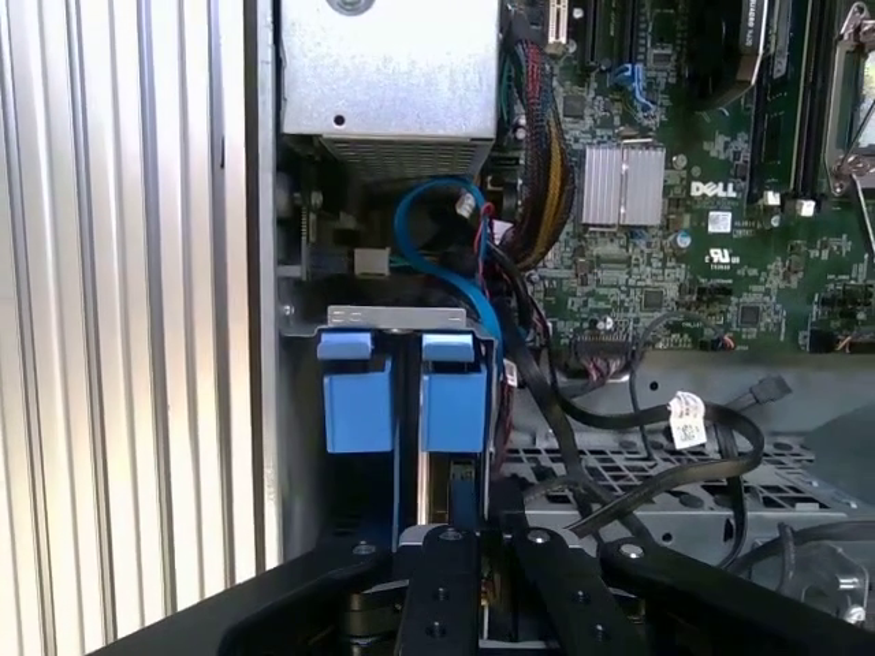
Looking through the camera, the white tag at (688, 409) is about 0.318 m away.
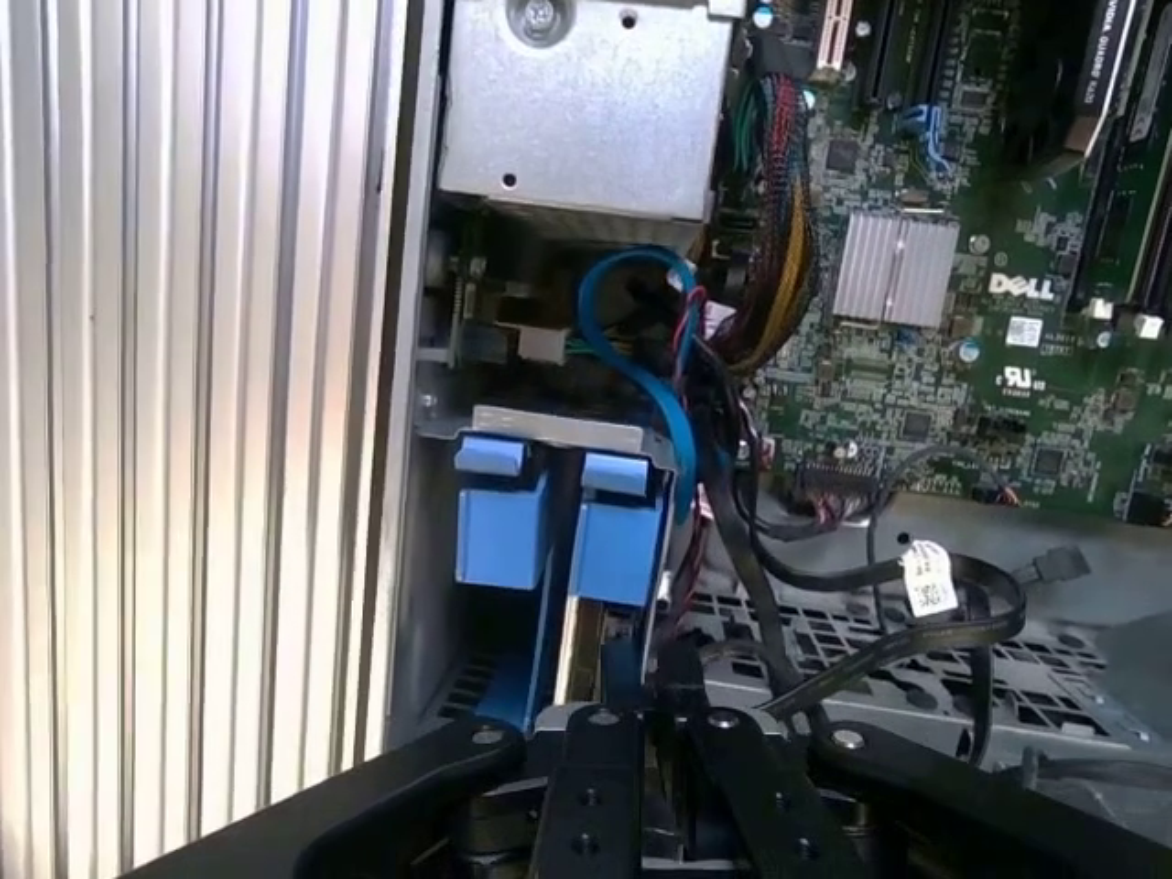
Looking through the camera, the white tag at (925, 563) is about 0.213 m away.
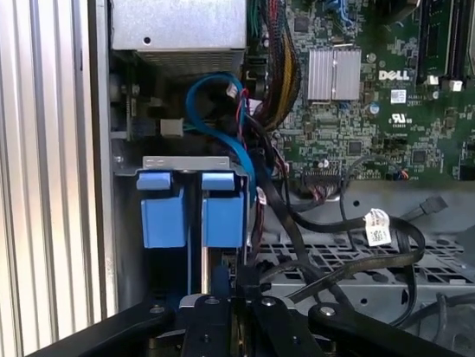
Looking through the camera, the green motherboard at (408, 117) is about 0.298 m away.
